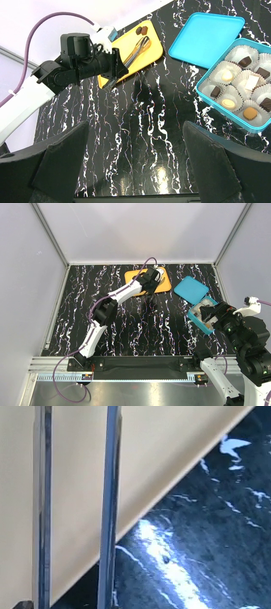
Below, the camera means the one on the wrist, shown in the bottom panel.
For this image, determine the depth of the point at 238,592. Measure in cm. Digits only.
20.2

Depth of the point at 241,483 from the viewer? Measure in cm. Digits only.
20.1

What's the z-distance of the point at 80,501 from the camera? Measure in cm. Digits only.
19.0

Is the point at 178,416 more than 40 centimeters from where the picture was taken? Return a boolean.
false

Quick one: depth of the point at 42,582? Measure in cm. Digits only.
18.7

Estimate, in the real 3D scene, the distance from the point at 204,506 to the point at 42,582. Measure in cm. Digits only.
9.0

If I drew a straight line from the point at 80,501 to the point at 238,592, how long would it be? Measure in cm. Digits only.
9.4

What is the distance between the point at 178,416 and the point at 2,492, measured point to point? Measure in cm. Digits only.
9.3

